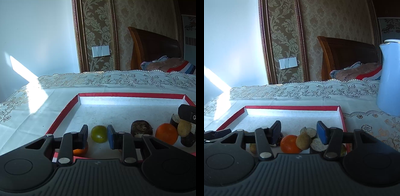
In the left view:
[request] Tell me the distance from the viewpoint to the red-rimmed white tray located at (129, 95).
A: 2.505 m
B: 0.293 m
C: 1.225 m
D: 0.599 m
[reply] B
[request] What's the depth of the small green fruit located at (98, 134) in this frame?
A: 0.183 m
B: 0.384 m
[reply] A
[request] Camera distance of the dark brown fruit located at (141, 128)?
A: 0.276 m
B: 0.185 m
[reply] B
